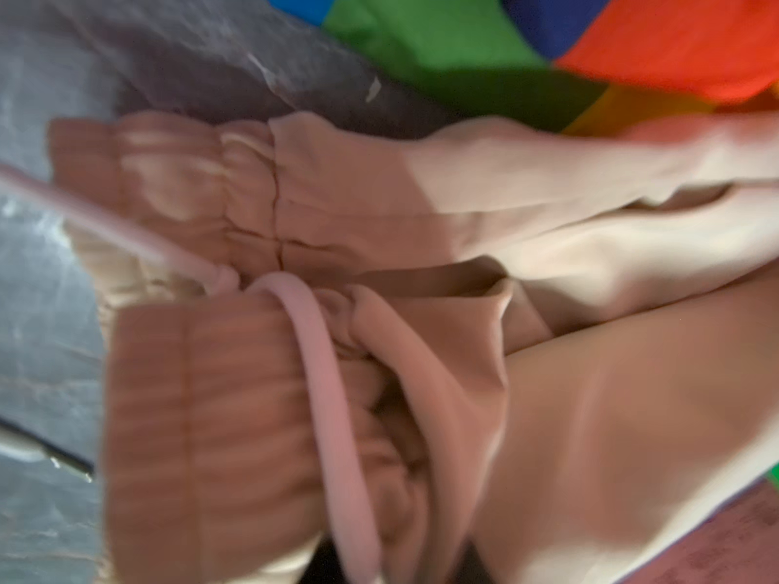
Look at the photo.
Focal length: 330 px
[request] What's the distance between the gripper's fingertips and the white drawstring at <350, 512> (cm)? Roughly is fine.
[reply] Looks like 4 cm.
